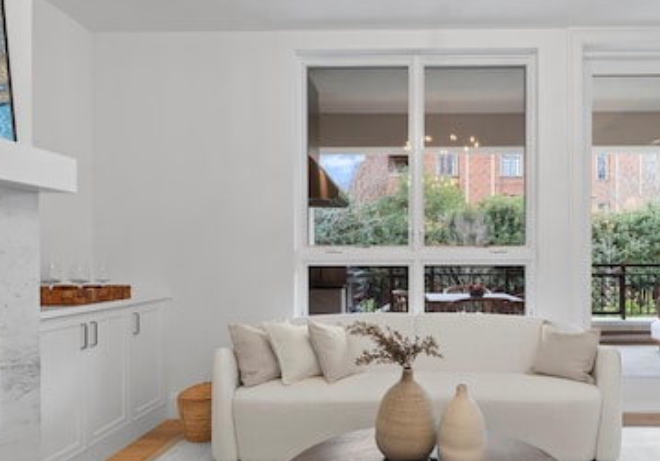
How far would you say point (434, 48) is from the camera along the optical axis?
4170mm

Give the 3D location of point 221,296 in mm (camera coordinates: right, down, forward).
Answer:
(-760, 488, 4357)

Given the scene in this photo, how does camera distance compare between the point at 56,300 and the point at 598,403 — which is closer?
the point at 598,403

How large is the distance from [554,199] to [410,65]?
1453 millimetres

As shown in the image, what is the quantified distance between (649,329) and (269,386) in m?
2.80

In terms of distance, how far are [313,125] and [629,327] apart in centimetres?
283

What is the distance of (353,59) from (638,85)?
2.14 metres

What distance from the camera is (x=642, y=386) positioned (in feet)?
12.9

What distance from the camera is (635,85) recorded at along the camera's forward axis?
4.05m

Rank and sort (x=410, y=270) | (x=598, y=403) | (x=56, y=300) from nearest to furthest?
(x=598, y=403) < (x=56, y=300) < (x=410, y=270)

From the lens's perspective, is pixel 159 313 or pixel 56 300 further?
pixel 159 313

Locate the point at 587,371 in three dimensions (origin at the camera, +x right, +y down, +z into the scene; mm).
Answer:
(1503, 827, 3155)

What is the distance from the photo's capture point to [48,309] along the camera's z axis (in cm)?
322

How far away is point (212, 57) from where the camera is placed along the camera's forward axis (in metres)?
4.42

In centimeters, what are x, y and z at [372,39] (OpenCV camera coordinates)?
(33, -138, 424)

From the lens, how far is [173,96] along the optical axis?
4.47 metres

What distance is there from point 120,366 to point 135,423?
42cm

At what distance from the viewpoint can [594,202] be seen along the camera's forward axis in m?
4.10

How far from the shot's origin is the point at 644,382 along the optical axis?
394cm

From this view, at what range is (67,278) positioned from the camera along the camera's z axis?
4201mm

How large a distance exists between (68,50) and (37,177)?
2005 millimetres

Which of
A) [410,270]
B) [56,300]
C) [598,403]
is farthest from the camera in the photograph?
[410,270]

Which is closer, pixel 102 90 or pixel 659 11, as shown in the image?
pixel 659 11
